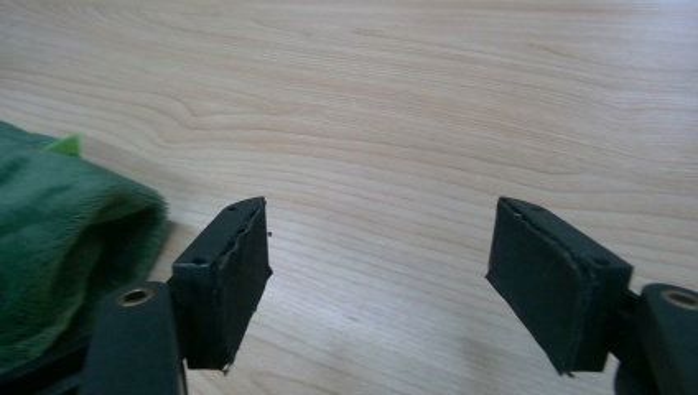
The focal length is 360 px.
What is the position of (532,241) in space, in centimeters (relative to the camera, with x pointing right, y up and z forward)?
(4.2, -1.0, 8.1)

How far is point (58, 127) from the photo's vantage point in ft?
0.82

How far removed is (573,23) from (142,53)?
12.49 inches

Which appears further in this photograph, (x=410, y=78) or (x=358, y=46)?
(x=358, y=46)

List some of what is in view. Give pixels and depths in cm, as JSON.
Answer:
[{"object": "cloth", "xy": [58, 223], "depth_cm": 13.5}]

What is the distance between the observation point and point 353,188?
17.7 centimetres

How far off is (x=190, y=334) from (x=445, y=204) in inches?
4.82

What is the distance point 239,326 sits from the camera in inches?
3.06

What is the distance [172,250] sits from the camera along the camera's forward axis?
0.569 feet

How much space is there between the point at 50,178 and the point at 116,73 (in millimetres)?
177

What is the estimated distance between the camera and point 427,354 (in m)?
0.13

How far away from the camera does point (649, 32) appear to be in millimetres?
206

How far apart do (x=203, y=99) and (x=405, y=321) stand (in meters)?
0.20

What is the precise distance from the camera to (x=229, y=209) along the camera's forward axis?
0.300 feet

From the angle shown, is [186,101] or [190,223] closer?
[190,223]

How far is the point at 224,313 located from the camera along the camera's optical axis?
0.07 meters

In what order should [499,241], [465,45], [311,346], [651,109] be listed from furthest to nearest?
1. [465,45]
2. [651,109]
3. [311,346]
4. [499,241]

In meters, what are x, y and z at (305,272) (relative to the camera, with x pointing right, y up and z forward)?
(-0.019, -0.033, 0.155)
